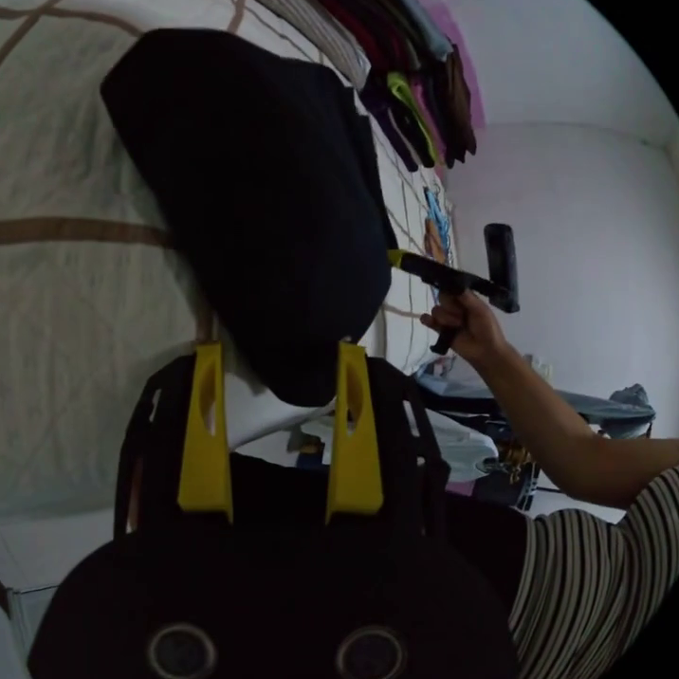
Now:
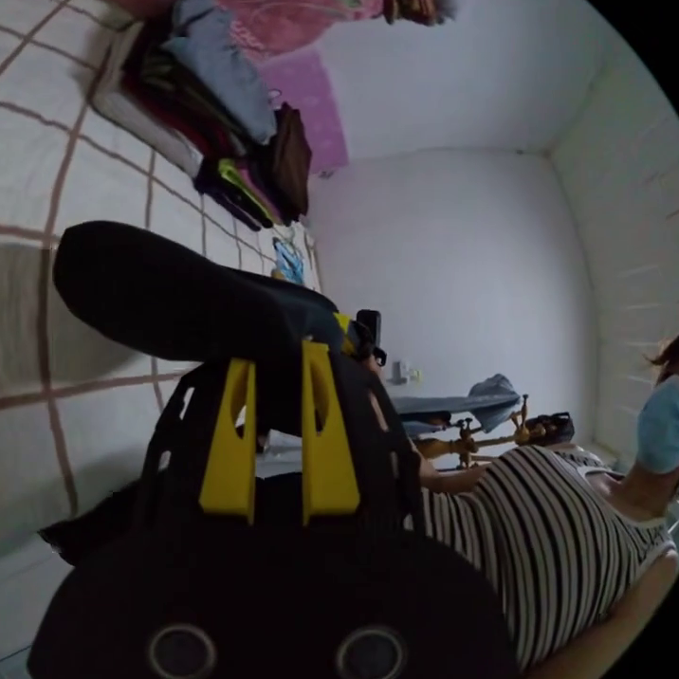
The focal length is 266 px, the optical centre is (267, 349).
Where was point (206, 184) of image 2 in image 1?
[373, 99]
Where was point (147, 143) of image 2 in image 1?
[312, 41]
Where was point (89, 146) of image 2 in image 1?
[256, 19]
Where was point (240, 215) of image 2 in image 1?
[399, 146]
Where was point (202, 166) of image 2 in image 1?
[369, 78]
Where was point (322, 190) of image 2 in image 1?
hidden
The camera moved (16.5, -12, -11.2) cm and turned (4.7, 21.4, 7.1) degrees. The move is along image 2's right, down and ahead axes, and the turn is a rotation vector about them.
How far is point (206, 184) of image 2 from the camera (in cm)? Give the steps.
In image 1: (373, 99)
Lens distortion: too large to triangulate
Estimated depth ≈ 62.8 cm
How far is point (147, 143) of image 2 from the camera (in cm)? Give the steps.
In image 1: (312, 41)
Lens distortion: too large to triangulate
Estimated depth ≈ 46.1 cm
